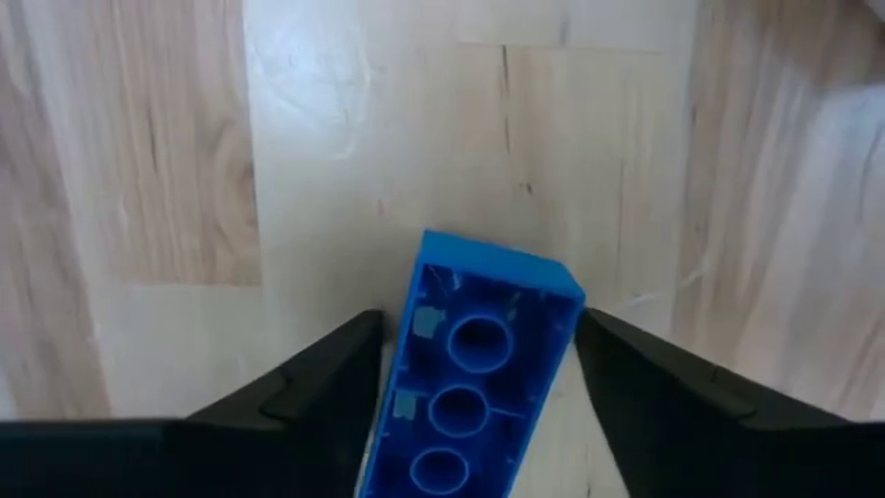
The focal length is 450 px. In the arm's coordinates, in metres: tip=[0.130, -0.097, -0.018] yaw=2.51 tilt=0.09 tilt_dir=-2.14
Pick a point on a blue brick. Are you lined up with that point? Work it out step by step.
Blue brick: pixel (476, 374)
Going straight down, the gripper lands at: (486, 331)
Error right in the picture ≈ -0.004 m
Error up in the picture ≈ 0.002 m
Picture right, in the arm's axes = (cos(yaw), sin(yaw)) = (cos(2.51), sin(2.51)) = (-0.807, 0.590)
Picture up, in the arm's axes = (-sin(yaw), cos(yaw)) = (-0.590, -0.807)
Move = error right × picture right + error up × picture up = -0.004 × (-0.807, 0.590) + 0.002 × (-0.590, -0.807) = (0.002, -0.004) m
Goal = tip + move = (0.130, -0.097) + (0.002, -0.004) = (0.132, -0.101) m
Length of the move = √(0.002² + (-0.004)²) = 0.004 m
Lined up (within 0.02 m)? 0.004 < 0.02, so yes
